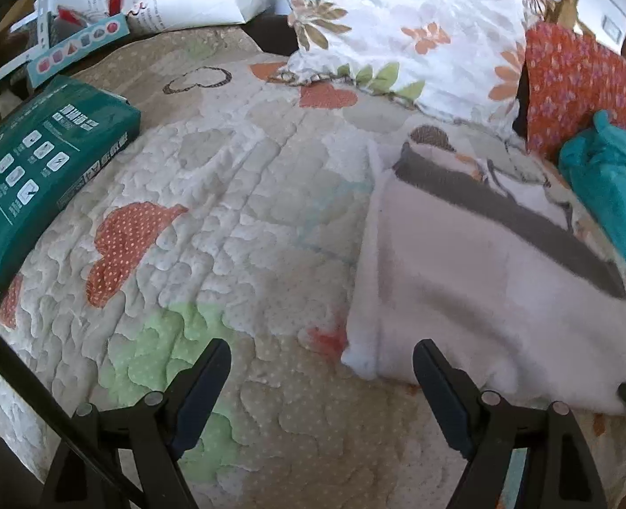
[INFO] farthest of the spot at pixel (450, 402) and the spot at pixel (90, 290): the spot at pixel (90, 290)
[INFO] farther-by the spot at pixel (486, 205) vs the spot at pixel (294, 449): 10.5 cm
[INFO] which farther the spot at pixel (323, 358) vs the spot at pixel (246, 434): the spot at pixel (323, 358)
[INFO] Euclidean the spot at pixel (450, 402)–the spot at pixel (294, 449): 8.4 cm
